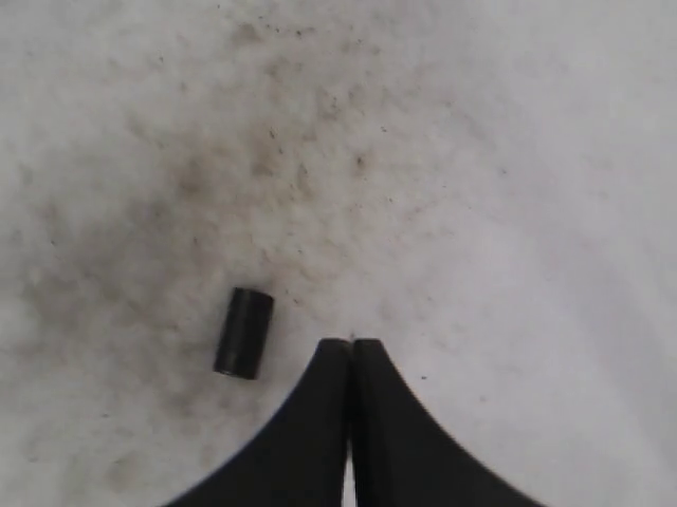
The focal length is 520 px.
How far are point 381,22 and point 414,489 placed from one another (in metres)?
0.237

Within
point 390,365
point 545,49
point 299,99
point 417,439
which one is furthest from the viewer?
point 545,49

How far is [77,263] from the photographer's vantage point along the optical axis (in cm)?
19.6

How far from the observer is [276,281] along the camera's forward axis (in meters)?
0.219

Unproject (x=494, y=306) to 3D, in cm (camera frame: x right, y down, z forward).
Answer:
(7.4, 3.7, 25.1)

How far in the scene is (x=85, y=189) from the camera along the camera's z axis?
201 millimetres

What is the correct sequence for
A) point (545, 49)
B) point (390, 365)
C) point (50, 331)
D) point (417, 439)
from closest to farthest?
point (417, 439)
point (390, 365)
point (50, 331)
point (545, 49)

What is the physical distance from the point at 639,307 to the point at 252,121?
0.222 metres

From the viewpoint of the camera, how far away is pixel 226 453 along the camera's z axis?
20.2 centimetres

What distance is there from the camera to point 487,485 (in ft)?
0.215

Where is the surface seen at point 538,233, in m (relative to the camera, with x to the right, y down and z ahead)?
(0.102, 0.002, 0.267)

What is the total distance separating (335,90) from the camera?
0.799 feet

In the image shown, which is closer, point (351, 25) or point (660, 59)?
point (351, 25)

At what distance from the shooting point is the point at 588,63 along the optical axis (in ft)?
0.988

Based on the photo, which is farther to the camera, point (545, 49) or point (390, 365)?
point (545, 49)

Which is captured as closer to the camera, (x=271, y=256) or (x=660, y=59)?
(x=271, y=256)

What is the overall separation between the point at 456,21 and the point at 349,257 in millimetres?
140

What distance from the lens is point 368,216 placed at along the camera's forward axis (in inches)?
9.38

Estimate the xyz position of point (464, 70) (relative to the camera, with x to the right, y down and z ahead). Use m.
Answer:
(0.065, -0.083, 0.271)

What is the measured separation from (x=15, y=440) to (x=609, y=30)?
0.357 meters

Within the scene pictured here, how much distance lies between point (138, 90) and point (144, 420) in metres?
0.129

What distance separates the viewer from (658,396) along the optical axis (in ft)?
0.891

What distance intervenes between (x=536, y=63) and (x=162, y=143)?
203 mm
